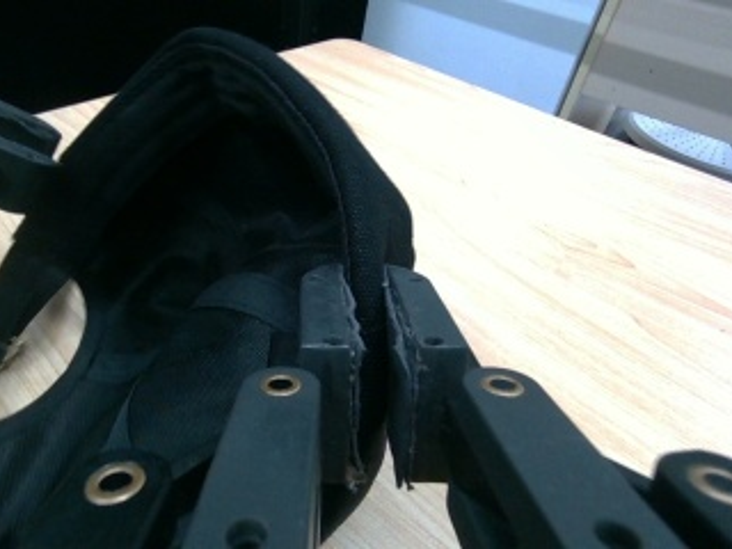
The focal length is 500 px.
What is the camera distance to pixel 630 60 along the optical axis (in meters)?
1.27

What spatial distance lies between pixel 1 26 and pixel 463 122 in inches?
37.84

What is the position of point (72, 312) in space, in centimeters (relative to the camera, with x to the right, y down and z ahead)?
(-14.7, 1.9, 23.4)

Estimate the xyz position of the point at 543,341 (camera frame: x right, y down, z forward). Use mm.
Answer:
(92, 35, 272)

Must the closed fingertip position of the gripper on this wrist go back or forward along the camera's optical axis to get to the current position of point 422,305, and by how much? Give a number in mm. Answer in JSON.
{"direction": "back", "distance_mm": 21}

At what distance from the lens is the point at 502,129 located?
0.47 metres

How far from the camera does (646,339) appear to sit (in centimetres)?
28.5

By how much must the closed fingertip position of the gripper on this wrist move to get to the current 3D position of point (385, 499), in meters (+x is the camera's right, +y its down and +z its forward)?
(0.010, 0.081, 0.082)

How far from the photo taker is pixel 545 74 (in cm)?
136.9

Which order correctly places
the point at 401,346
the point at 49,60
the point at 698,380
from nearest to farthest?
the point at 401,346 → the point at 698,380 → the point at 49,60

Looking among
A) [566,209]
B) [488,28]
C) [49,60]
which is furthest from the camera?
[488,28]

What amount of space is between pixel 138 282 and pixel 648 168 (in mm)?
423

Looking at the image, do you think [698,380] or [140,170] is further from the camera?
[698,380]

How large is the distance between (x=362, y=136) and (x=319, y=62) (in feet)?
0.56

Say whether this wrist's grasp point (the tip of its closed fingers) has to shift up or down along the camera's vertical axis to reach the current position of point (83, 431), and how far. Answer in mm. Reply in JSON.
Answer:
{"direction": "down", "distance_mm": 56}

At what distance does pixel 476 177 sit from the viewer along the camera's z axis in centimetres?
39.5

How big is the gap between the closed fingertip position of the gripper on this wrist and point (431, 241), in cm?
21.8

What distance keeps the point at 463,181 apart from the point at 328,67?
0.24 meters

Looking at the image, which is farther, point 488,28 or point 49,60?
point 488,28

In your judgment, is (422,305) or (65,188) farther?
(65,188)

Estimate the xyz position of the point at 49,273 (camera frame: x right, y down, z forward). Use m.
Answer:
(-0.138, -0.001, 0.203)

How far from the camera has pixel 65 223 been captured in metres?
0.19

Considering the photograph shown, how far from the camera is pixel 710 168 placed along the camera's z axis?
1.64 m

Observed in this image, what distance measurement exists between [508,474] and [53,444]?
0.19 meters

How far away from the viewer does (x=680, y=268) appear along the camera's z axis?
34.0 cm

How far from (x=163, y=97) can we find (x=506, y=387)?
0.530 feet

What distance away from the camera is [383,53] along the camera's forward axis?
588 millimetres
